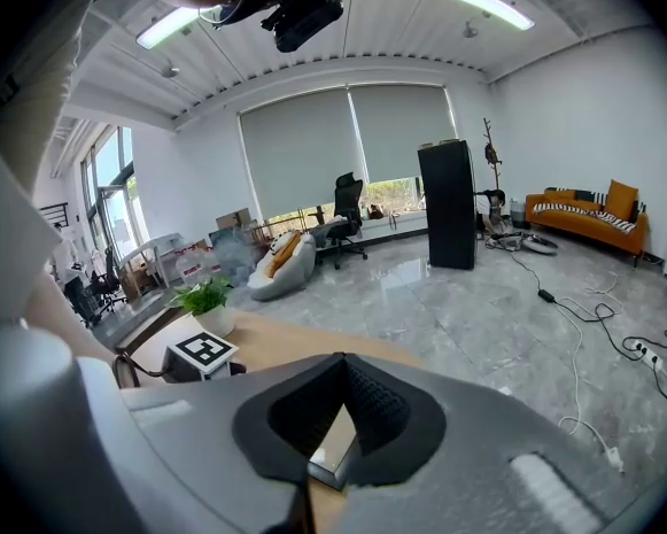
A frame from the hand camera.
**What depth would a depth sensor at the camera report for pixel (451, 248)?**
1.24 m

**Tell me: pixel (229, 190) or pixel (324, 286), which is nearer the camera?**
Pixel (324, 286)

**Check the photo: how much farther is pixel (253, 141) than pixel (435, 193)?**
0.97 m

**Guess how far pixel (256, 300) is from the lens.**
1.67 m

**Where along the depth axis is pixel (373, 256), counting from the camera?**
2.06 m

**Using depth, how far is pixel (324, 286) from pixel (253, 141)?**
2.36 m

